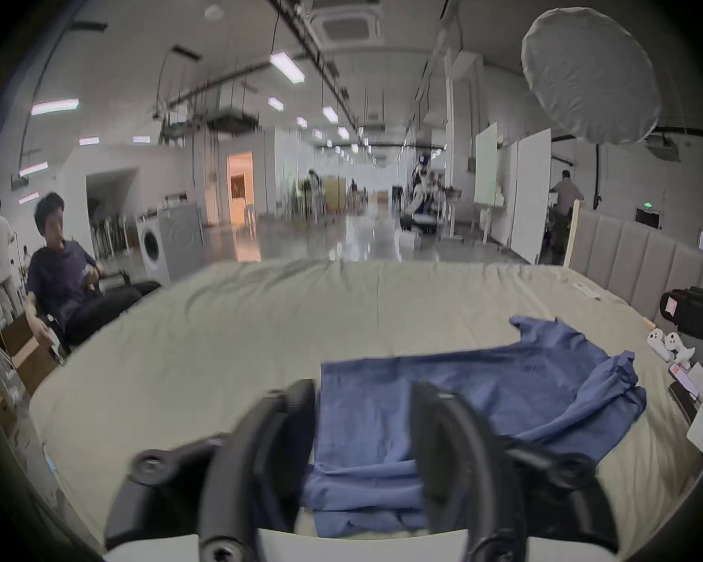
Question: Which one is less deep in the scene, the point at x=369, y=205 or the point at x=340, y=354?
Answer: the point at x=340, y=354

Question: Which is nearer to the camera, would you say: the point at x=180, y=395 or the point at x=407, y=246?
Answer: the point at x=180, y=395

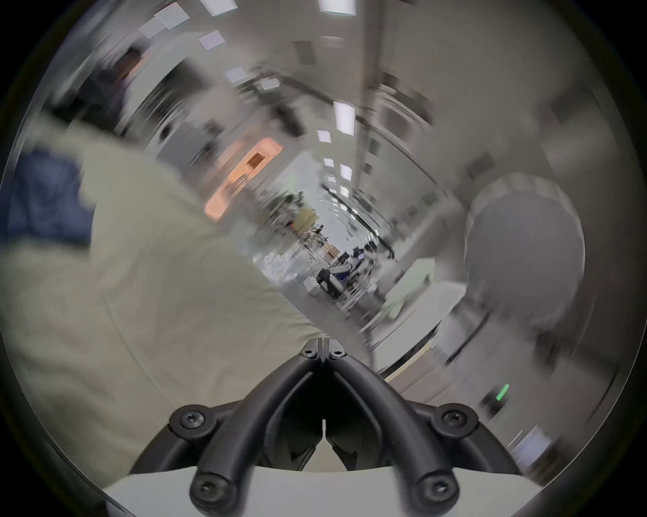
Question: Which one is less deep in the scene, the point at x=343, y=383 or the point at x=183, y=246?
Answer: the point at x=343, y=383

Question: Which is nearer to the camera, would you say: the point at x=393, y=397 or the point at x=217, y=279?
Answer: the point at x=393, y=397

